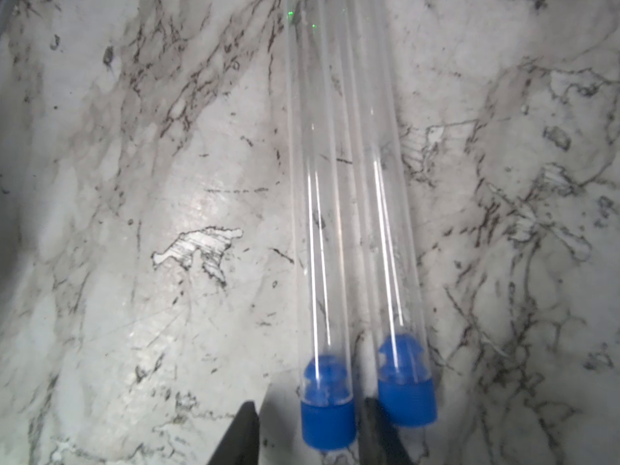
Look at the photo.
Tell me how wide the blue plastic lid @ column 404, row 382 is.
Around 15 mm
